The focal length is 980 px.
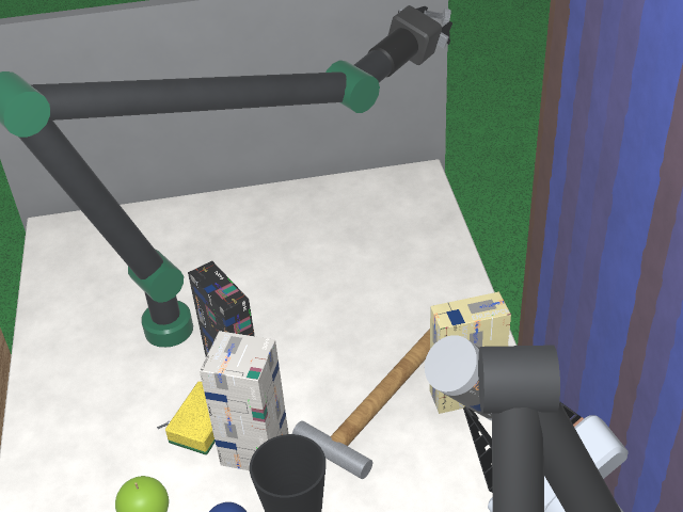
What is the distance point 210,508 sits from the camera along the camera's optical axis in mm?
1216

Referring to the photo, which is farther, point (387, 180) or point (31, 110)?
point (387, 180)

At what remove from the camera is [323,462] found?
3.689 ft

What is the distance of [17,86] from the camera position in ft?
3.54

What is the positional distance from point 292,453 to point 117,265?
1.780 feet

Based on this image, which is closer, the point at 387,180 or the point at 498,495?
the point at 498,495

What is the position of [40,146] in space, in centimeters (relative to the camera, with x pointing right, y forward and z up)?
(-34.5, 113.0, 12.5)

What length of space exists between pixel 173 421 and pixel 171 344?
0.16 metres

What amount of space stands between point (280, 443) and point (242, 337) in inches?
5.22

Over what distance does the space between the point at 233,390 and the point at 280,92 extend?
0.39m

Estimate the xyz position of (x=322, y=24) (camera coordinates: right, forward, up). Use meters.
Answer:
(-0.029, 1.526, 0.360)

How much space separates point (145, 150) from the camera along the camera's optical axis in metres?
1.62

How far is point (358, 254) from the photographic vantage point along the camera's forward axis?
1.56m

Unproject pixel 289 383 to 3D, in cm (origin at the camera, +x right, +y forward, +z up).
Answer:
(-7.2, 136.1, -17.6)

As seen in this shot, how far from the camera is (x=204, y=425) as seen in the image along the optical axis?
1277 millimetres

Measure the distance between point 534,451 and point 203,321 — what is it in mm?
582

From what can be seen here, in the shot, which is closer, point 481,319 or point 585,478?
point 585,478

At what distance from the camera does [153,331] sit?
140.5cm

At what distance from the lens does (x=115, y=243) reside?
1.28 meters

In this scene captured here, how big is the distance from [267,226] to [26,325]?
0.41 meters

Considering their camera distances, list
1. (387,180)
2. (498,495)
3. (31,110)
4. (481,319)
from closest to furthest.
1. (498,495)
2. (31,110)
3. (481,319)
4. (387,180)

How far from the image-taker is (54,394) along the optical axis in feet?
4.49

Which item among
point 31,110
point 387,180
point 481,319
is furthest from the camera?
point 387,180
